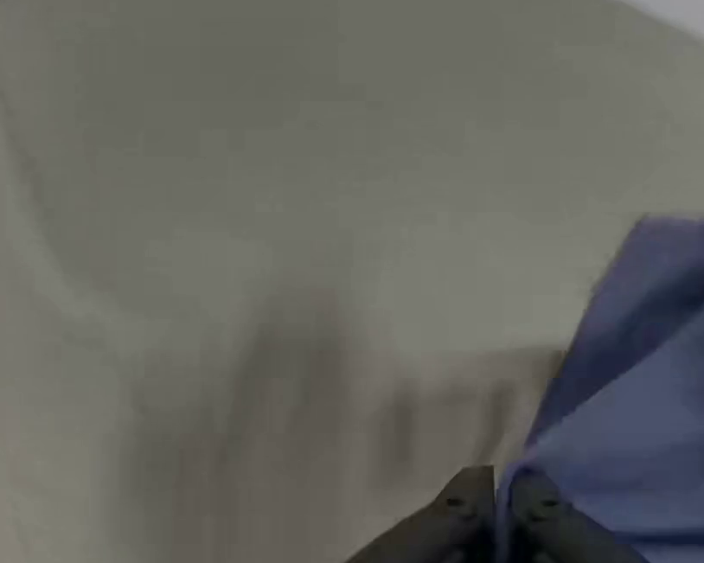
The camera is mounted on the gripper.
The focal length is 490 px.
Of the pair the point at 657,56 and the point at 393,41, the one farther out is the point at 657,56.
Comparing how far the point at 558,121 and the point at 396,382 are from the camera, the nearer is the point at 396,382.
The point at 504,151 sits 0.357 m from the camera.
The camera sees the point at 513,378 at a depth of 0.240 m.
